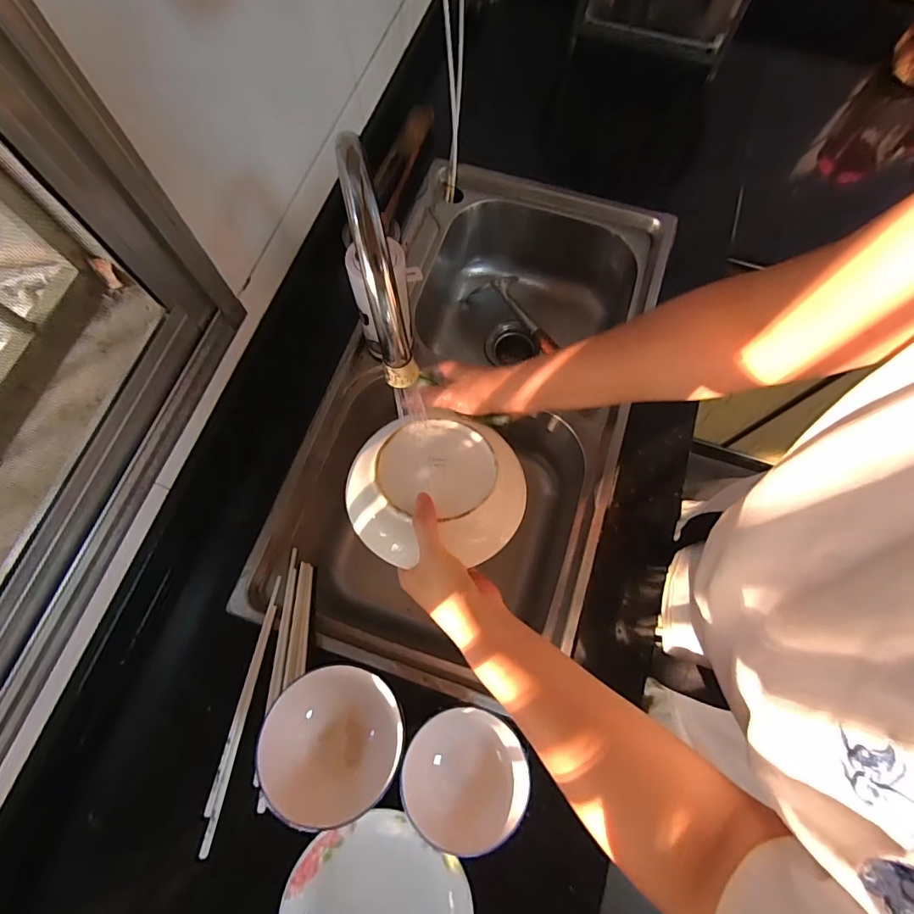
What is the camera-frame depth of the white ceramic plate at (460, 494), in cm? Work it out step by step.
Edge pixels: (345, 493), (526, 493)
Actual size parallel to the image plane: about 17.6 cm
Size in pixels = 526 - 345 = 181 px
Focal length: about 480 px
Depth = focal length * actual size / size in pixels = 480 * 17.6 / 181 = 46.7 cm
